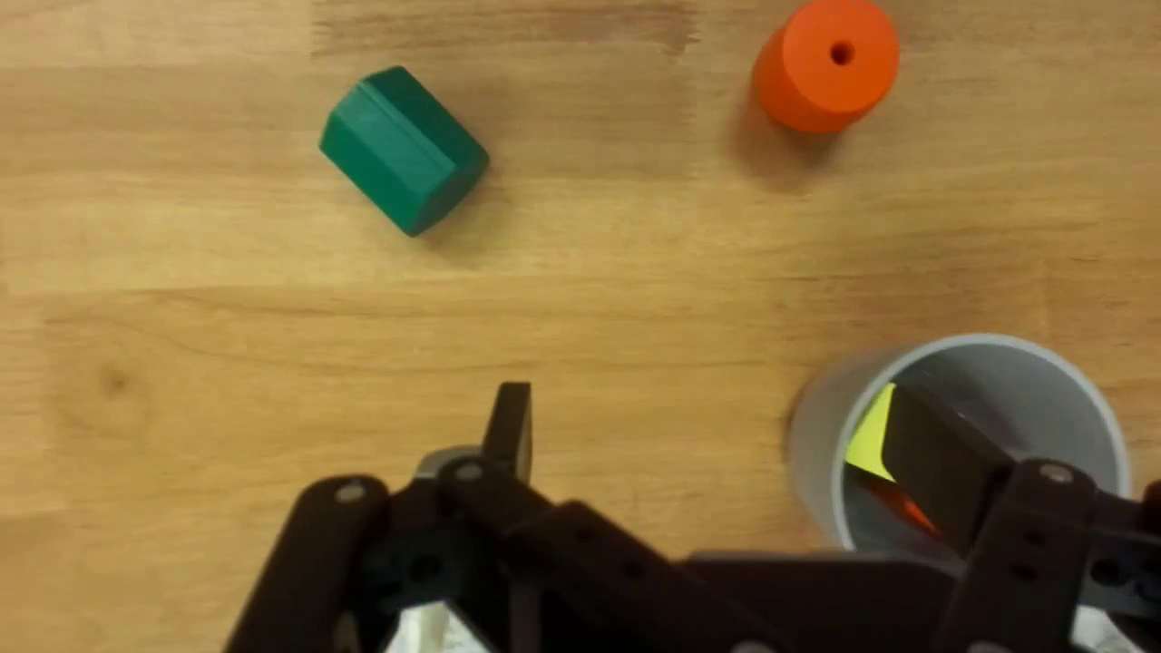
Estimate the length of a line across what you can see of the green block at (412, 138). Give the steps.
Physical span: about 3.6 cm
Edge pixels: (361, 190), (443, 108)
Span in pixels = sqrt((443 - 361)^2 + (190 - 108)^2) = 116 px
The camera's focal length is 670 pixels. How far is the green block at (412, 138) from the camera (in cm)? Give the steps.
Distance from the camera = focal length * physical span / span in pixels = 670 * 3.6 / 116 = 20.8 cm
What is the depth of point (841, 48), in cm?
20.2
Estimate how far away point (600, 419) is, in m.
0.24
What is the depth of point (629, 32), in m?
0.24
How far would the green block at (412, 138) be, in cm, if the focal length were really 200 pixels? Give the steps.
Distance from the camera = focal length * physical span / span in pixels = 200 * 3.6 / 116 = 6.2 cm
